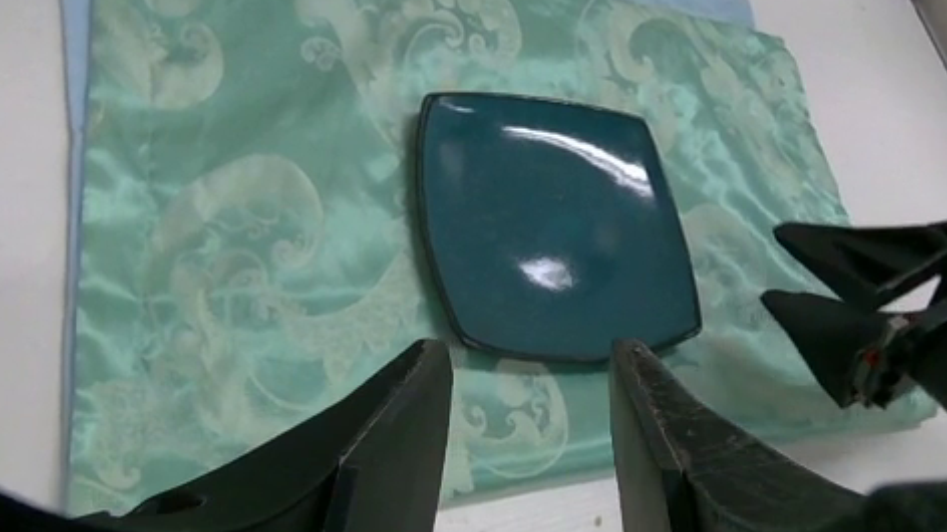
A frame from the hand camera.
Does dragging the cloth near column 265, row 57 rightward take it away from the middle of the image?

No.

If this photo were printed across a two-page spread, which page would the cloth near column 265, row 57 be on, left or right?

Left.

